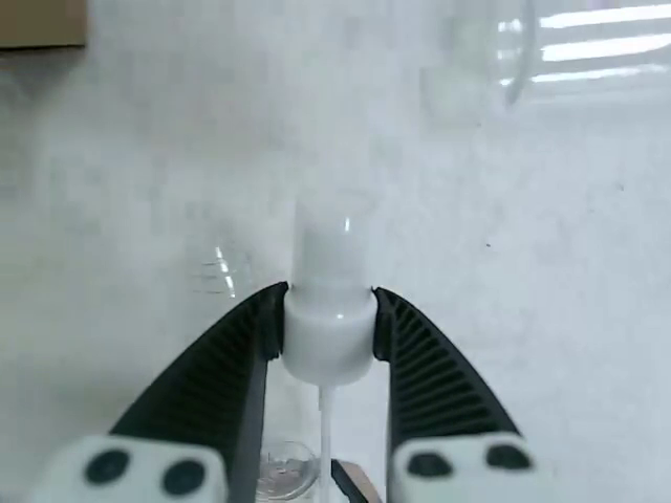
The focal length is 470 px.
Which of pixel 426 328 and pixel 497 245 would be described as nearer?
pixel 426 328

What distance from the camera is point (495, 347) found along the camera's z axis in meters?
0.21

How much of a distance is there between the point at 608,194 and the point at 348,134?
0.10m

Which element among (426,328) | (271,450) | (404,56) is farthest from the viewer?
(271,450)

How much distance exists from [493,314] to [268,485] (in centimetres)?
13.7

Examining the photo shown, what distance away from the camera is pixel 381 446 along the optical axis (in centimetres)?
22.9

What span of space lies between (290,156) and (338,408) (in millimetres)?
118

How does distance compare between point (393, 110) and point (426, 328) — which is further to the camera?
point (393, 110)

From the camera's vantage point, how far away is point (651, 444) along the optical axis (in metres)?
0.23

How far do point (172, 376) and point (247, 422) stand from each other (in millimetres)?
19

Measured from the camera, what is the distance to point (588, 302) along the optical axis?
197 millimetres

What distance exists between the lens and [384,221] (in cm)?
18.5

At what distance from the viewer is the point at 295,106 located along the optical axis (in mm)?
169

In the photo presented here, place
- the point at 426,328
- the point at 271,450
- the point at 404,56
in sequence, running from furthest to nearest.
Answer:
the point at 271,450, the point at 404,56, the point at 426,328

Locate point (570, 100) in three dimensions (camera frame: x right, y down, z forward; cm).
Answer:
(7.9, -5.3, 16.7)

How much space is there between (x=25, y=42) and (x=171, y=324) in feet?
0.38

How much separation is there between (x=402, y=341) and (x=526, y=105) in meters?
0.10

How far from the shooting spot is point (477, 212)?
0.18 metres

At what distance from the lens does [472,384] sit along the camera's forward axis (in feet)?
0.32

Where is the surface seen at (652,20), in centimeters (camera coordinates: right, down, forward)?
(10.3, -7.7, 15.7)

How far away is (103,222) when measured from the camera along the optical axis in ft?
0.61

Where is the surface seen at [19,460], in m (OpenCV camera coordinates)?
(-0.166, 0.106, 0.239)
